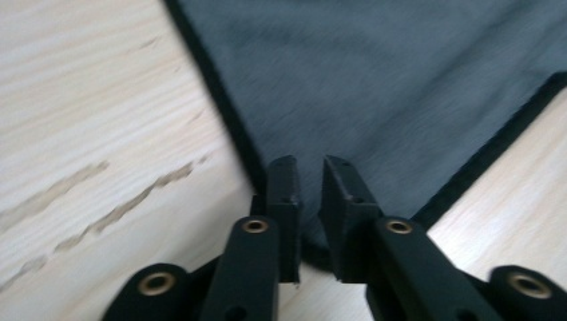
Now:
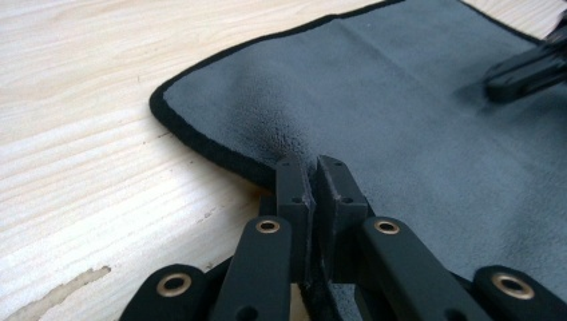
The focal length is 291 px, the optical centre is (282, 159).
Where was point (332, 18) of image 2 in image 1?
out of view
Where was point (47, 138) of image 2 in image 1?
[26, 51]
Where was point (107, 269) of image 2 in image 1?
[105, 166]
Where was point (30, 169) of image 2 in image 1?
[14, 81]
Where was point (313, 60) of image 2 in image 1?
out of view
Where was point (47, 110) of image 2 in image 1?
[21, 24]
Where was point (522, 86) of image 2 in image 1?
moved
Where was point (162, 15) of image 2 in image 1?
out of view
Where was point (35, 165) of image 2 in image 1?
[19, 77]
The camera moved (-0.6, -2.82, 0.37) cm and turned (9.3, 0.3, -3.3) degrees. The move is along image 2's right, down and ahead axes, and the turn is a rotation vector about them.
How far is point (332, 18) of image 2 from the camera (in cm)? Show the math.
In image 1: out of view, so can't triangulate
Depth: about 26.6 cm
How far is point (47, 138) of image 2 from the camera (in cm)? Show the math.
In image 1: (26, 51)
Lens distortion: small
With the camera's turn undone = (26, 51) rotated by (-9.3, -0.3, 3.3) degrees = (41, 88)
Parallax in y = 88 - 138 = -50 px
Pixels from centre = 88 - 159 = -71 px
Depth = (focal length * move down - pixels from centre * move ahead) / parallax = (291 * (-2.82) - (-71) * 0.37) / (-50) = (-820.62 - (-26.27)) / (-50) = -794.35 / (-50) = 15.9 cm
